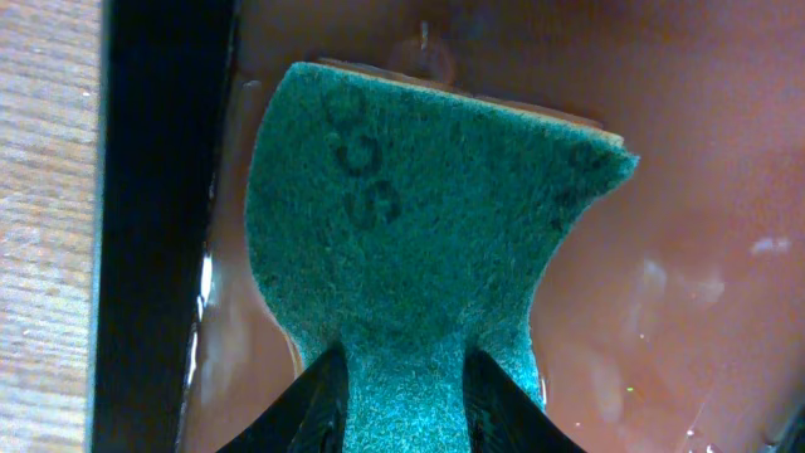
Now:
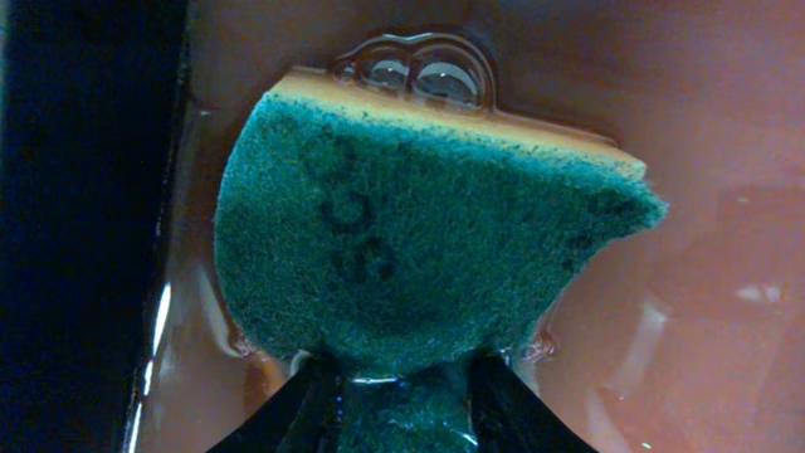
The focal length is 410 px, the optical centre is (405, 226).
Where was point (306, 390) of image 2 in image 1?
on the gripper
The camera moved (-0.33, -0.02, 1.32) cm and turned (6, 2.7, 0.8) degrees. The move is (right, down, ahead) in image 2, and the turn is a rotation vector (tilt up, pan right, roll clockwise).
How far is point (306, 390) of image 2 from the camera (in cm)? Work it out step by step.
Same point in image 1: it moves with the camera, so can't triangulate
Estimated depth: about 7.2 cm
